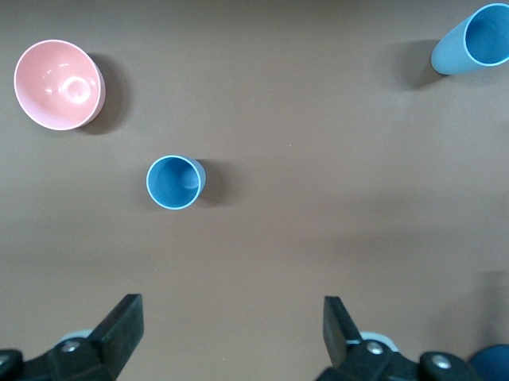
Report fingertip-to-empty light-blue tumbler near <173, 181> range.
A) 393 millimetres
B) 1594 millimetres
C) 792 millimetres
D) 195 millimetres
Answer:
A)
